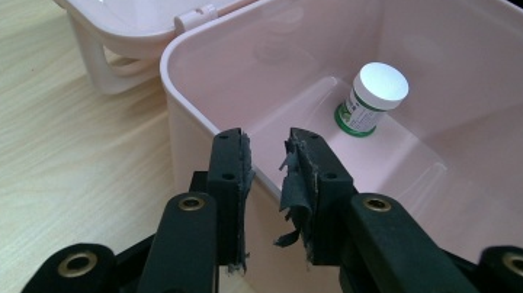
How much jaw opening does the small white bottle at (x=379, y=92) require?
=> 33 mm
